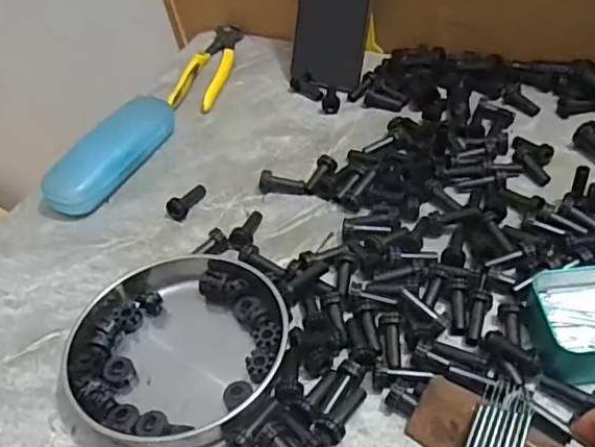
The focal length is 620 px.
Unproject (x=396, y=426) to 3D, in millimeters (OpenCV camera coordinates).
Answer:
(61, 124, 368)

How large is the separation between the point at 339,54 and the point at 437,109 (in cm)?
12.3

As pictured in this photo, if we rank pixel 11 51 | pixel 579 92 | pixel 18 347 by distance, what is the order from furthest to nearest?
pixel 11 51 → pixel 579 92 → pixel 18 347

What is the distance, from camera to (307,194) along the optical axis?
1.751 feet

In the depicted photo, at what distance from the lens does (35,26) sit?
65.90 inches

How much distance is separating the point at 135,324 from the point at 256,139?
0.234 metres

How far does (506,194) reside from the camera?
0.497 metres

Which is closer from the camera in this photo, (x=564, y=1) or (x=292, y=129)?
(x=292, y=129)

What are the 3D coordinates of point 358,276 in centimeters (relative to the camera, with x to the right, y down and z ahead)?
(4.6, 3.9, 44.8)

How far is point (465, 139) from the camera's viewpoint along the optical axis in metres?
0.560

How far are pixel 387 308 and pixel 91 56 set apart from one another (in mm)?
1562

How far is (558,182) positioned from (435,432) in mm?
272

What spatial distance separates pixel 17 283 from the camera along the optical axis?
491 millimetres

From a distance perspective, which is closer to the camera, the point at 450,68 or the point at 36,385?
the point at 36,385

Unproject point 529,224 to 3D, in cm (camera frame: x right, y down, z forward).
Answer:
(18.1, 0.1, 46.8)

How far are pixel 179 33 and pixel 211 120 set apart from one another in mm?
240

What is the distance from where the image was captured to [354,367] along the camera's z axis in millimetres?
383

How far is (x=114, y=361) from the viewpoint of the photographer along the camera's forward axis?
41.4cm

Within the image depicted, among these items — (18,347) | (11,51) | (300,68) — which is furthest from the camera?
(11,51)

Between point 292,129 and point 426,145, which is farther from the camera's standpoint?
point 292,129

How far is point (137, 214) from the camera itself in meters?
0.538

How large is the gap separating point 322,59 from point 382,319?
0.346 m

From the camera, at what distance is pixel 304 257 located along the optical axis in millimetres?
456
